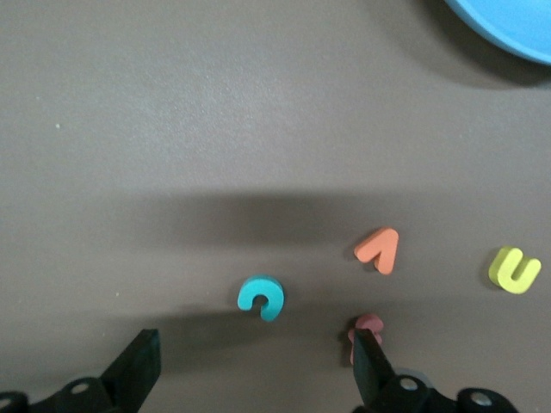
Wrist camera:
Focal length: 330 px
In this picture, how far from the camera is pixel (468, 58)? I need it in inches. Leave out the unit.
7.1
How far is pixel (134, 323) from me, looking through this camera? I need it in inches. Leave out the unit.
7.3
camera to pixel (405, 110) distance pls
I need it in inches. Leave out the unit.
7.2
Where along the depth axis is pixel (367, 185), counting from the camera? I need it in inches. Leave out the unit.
7.3
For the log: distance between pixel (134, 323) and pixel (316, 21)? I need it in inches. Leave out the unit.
7.5
